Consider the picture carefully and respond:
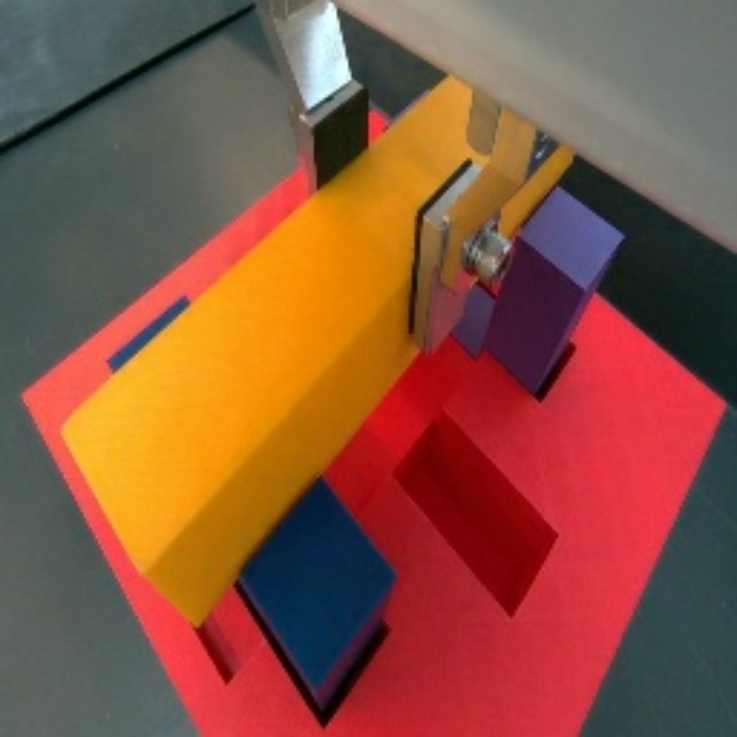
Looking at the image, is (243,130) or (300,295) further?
(243,130)

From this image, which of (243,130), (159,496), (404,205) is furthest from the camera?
(243,130)

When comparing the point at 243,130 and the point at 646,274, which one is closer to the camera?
the point at 646,274

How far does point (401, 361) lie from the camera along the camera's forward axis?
0.463 ft

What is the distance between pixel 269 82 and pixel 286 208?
185 millimetres

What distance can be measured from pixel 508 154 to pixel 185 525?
0.295ft

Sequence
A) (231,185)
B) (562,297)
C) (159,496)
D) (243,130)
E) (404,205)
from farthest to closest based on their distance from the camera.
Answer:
(243,130) > (231,185) > (562,297) > (404,205) > (159,496)

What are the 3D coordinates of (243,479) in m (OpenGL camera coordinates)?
(-0.025, -0.018, -0.097)

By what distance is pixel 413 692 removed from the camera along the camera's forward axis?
0.156 m

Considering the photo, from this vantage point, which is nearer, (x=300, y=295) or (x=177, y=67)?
(x=300, y=295)

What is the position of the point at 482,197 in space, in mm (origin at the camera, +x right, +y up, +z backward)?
(28, 30, -103)

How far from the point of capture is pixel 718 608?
0.737 feet

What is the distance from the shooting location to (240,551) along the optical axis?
11.1cm

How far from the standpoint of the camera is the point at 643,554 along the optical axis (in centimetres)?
17.7

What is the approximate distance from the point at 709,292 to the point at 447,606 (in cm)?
21.2

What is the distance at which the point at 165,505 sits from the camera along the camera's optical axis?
8.9cm

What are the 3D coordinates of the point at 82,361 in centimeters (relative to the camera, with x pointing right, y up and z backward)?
(-12.8, 0.2, -20.6)

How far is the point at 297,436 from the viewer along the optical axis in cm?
10.8

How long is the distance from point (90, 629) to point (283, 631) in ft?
0.501

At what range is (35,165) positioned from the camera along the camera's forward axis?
0.338 metres

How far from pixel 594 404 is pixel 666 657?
101mm

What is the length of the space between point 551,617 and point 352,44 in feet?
1.138

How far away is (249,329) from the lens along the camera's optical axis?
0.109 metres
